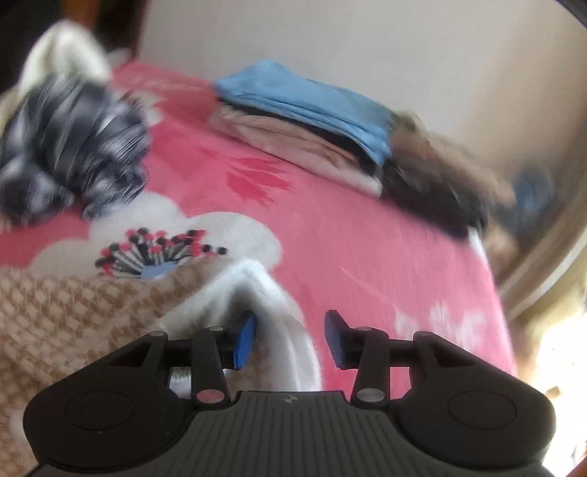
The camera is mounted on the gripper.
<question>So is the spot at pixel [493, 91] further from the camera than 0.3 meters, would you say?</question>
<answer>Yes.</answer>
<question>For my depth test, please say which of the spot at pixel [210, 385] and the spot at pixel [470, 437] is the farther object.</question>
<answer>spot at pixel [210, 385]</answer>
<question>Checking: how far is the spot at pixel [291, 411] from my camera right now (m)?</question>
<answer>0.054</answer>
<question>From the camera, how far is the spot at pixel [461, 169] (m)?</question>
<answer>0.335</answer>
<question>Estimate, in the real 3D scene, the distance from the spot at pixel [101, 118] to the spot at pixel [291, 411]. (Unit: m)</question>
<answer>0.320</answer>
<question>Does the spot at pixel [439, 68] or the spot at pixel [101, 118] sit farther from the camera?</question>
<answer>spot at pixel [439, 68]</answer>
